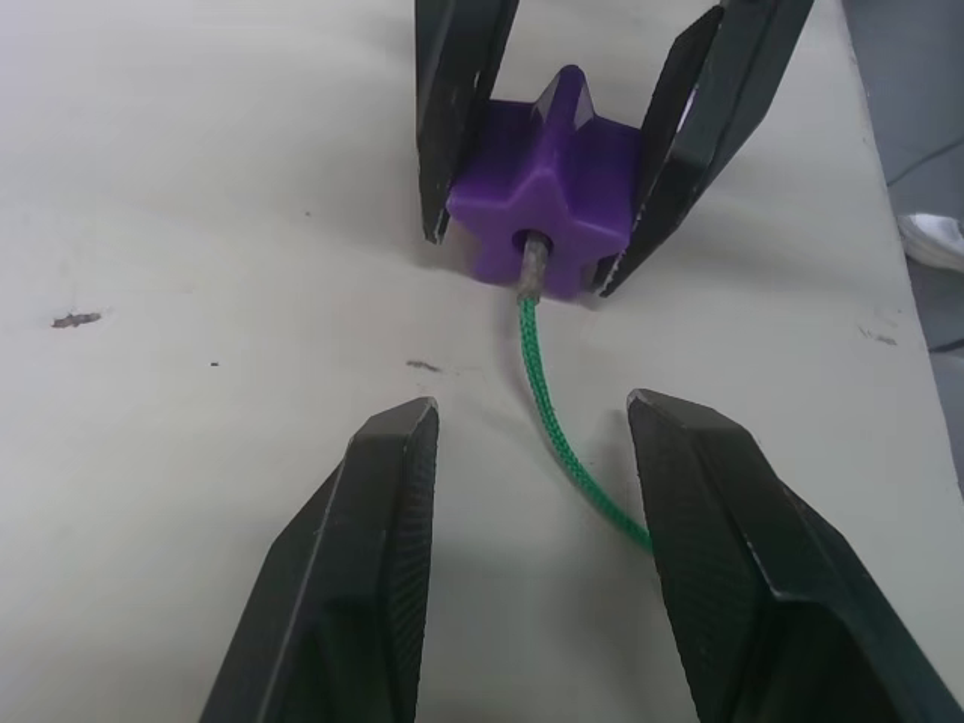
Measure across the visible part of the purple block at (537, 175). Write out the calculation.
Actual size ~ 2.9 cm
Opposite edges: (468, 161), (632, 195)
Apparent size = sqrt((632 - 468)**2 + (195 - 161)**2) = 167 px
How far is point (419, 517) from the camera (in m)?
0.08
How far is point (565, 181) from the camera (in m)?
0.10
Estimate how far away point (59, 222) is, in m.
0.11
